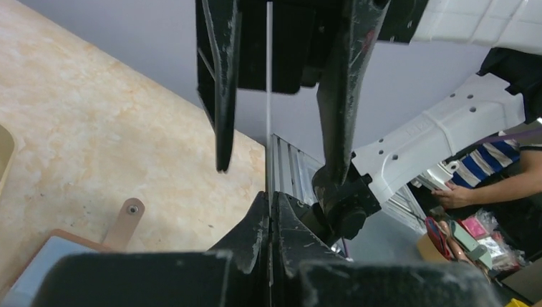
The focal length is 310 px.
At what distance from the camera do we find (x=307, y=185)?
2.068 ft

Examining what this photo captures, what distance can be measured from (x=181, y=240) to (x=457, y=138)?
34.1 cm

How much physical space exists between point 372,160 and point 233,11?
0.998ft

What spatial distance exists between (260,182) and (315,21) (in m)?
0.41

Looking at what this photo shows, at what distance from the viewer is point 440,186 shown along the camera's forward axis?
1305 millimetres

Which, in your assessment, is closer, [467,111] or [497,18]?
[497,18]

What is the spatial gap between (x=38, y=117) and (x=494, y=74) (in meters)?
0.54

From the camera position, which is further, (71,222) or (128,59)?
(128,59)

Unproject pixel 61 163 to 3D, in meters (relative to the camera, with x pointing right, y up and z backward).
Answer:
(-0.224, -0.011, -0.328)

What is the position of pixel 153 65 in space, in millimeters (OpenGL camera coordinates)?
(-242, 182, -638)

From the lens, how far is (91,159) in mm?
355

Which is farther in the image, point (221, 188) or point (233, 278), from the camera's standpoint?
point (221, 188)

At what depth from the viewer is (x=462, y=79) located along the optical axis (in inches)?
26.22

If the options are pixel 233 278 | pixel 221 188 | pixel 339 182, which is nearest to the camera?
pixel 233 278

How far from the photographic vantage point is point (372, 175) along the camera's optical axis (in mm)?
378

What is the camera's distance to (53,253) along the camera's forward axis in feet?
0.80

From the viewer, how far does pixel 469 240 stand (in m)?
0.71

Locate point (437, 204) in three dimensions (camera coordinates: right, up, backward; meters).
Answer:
(0.723, -0.220, -1.330)

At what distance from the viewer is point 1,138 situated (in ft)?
0.88

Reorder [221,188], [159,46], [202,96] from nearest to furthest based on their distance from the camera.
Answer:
[202,96], [221,188], [159,46]

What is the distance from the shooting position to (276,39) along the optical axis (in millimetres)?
166

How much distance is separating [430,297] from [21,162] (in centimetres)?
37.6

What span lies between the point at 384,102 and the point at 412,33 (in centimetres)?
46.2
